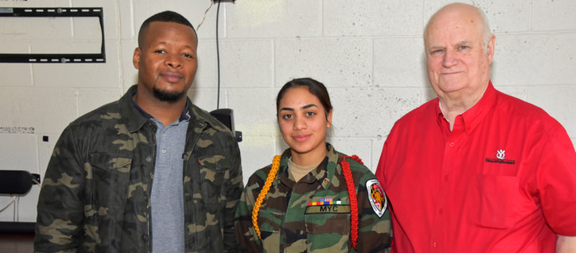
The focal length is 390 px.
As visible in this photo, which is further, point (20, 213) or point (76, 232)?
point (20, 213)

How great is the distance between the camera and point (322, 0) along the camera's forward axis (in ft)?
7.13

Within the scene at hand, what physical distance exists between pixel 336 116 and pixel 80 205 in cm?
135

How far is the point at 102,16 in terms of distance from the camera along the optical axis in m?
2.29

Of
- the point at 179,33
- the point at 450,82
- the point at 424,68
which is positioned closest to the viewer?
the point at 450,82

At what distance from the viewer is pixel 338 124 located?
7.34 feet

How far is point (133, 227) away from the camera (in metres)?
1.41

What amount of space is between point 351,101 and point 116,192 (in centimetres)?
131

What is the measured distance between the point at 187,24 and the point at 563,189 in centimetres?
142

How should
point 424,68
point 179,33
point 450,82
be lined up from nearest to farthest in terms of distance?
point 450,82
point 179,33
point 424,68

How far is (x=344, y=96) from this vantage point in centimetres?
221

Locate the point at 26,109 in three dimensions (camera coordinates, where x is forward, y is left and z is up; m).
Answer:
(2.39, 1.59, 0.10)

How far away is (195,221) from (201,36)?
1183mm

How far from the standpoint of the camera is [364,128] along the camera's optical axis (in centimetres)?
223

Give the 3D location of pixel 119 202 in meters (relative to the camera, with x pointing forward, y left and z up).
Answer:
(1.42, 0.61, -0.27)

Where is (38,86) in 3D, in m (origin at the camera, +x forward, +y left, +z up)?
(2.38, 1.51, 0.24)

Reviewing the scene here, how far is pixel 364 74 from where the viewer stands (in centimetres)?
220

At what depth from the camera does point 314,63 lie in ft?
7.25

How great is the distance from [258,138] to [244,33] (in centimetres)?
61

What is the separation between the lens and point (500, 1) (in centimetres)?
207

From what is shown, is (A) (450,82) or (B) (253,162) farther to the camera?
(B) (253,162)

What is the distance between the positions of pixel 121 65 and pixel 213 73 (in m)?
0.55

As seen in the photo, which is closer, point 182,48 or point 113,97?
point 182,48
